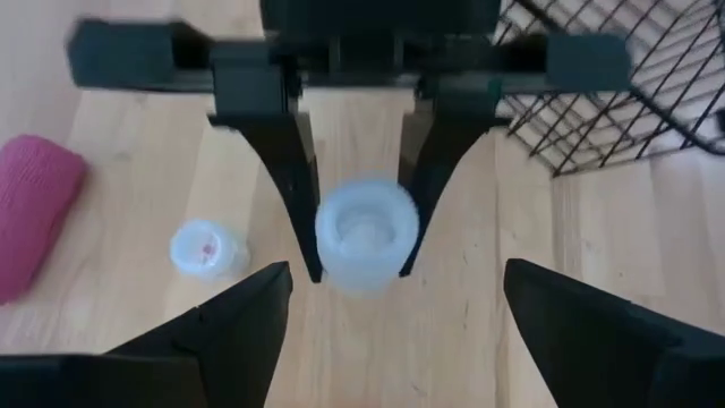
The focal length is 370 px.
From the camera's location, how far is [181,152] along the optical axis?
277 millimetres

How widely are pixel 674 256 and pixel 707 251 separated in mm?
31

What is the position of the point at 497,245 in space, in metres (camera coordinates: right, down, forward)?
(0.103, 0.030, 0.285)

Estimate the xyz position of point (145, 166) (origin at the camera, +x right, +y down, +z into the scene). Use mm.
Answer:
(-164, -31, 271)

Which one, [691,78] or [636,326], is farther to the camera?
[691,78]

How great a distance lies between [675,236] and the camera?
0.303 m

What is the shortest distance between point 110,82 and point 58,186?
17.8cm

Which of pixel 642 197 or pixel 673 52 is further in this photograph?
pixel 673 52

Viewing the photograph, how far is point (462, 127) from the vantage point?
129 mm

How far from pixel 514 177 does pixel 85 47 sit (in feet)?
0.928

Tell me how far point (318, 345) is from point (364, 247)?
165 mm

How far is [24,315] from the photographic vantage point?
0.239 meters

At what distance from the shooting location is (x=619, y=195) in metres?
0.307

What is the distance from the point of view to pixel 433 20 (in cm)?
7.5

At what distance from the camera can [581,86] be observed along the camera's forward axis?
0.124 m

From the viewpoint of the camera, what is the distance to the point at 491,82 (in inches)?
5.14

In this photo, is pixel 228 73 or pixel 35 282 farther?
pixel 35 282

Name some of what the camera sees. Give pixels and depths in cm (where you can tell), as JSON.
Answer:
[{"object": "pink cylinder", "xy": [33, 210], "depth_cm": 22.9}, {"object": "black wire basket", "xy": [613, 92]}]
